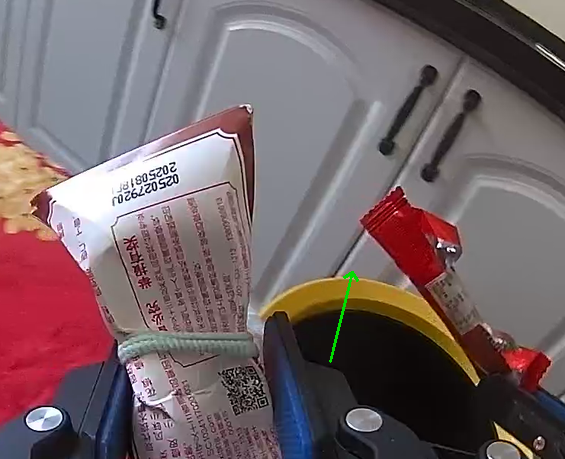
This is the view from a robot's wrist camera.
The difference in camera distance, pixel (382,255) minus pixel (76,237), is 552 mm.
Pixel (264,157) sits 680 mm from the camera.
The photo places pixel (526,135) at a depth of 488 mm.
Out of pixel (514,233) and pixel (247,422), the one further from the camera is pixel (514,233).
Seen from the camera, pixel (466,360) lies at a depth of 398 mm.
